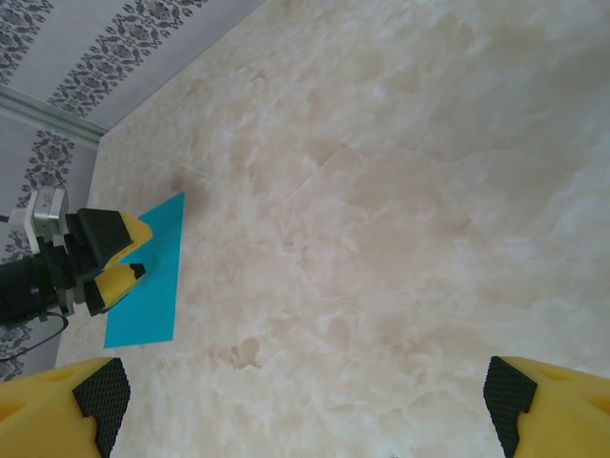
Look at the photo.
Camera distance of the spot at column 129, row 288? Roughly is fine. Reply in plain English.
Approximately 455 millimetres.
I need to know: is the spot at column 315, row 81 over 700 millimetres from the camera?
No.
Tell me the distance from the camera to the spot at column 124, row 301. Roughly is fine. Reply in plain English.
It's 539 millimetres away.
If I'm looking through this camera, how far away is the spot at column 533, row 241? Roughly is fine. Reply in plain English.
I'd say 212 millimetres.
